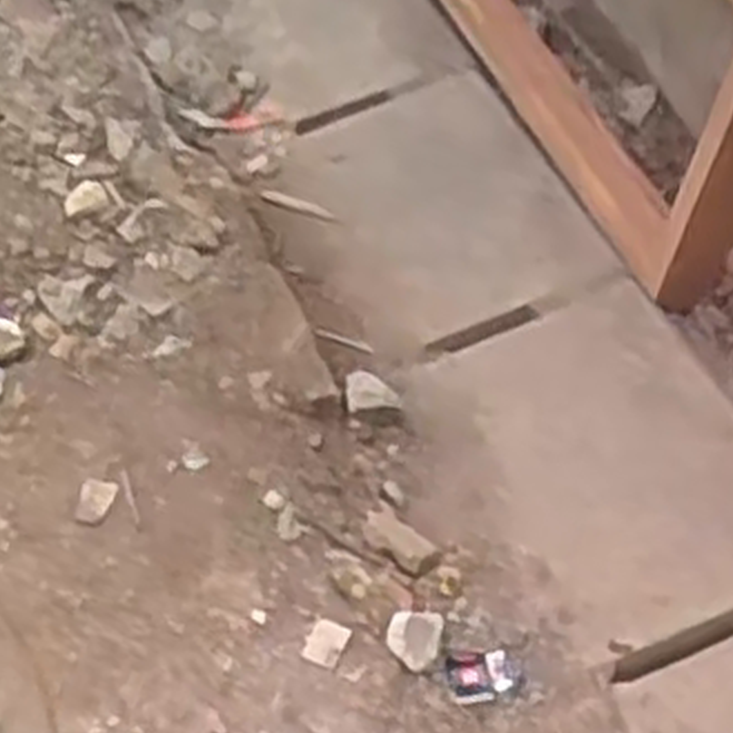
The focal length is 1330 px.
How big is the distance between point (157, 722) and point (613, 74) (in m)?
1.51

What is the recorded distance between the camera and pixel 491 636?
171.4cm

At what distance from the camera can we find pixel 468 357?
204.4 centimetres

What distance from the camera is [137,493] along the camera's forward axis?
178.4cm

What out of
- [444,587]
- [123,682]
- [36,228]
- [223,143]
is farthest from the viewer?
[223,143]

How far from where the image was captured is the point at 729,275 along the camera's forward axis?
2.15 meters

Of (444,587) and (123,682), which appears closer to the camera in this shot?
(123,682)

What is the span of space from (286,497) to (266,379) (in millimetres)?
202

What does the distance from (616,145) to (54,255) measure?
945 mm

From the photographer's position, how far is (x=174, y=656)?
1.63 meters

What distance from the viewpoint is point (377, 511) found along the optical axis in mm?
1852

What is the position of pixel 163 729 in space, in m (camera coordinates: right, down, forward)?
(-0.242, 0.432, 1.549)

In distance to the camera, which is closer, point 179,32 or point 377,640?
point 377,640

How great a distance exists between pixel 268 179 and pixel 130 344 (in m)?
0.53

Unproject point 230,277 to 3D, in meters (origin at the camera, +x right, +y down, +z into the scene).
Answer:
(-0.203, -0.131, 2.011)

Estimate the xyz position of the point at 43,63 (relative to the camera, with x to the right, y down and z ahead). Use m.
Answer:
(-0.565, -0.525, 2.387)

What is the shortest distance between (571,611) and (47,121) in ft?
3.89

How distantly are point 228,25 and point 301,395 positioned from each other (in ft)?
3.14

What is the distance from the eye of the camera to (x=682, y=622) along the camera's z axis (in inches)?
68.95

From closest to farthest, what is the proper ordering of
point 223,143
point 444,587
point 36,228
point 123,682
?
point 123,682 < point 444,587 < point 36,228 < point 223,143

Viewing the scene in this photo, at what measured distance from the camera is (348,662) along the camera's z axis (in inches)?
64.72

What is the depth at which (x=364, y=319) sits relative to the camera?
6.995 feet

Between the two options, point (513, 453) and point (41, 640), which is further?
point (513, 453)
